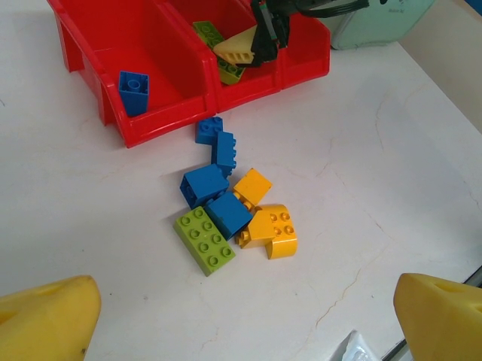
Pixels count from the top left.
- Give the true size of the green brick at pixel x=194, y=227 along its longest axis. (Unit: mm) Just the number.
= 61
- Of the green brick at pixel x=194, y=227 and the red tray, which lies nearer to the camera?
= green brick
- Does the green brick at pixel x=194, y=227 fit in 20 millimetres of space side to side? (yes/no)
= no
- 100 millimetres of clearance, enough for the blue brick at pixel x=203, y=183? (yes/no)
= yes
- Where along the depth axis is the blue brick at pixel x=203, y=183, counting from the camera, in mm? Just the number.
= 309
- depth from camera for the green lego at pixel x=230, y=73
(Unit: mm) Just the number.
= 418
